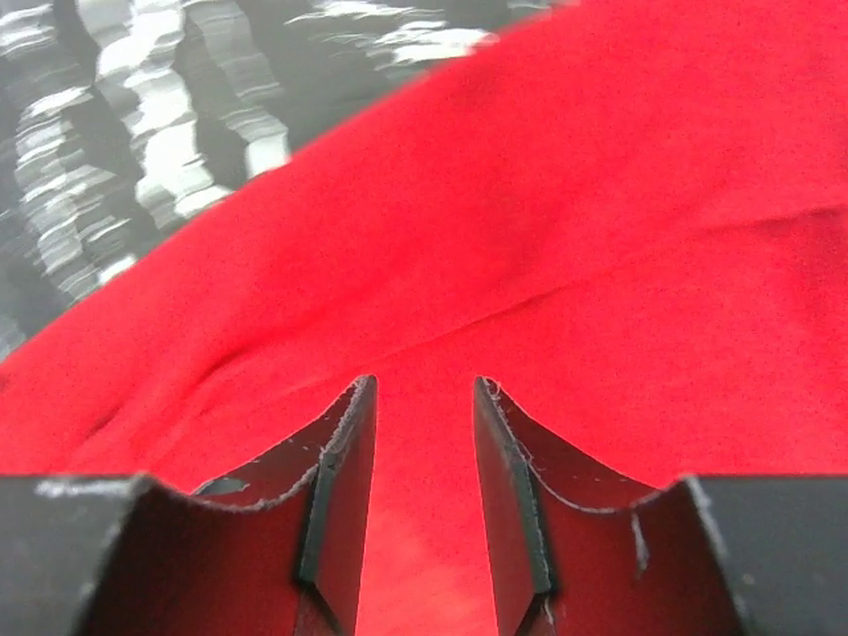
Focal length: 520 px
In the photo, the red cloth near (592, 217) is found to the right of the gripper.
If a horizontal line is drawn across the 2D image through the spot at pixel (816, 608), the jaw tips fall above it.
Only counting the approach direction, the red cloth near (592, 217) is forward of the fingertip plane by 0.09 meters.
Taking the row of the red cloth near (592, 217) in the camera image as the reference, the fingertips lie below it.
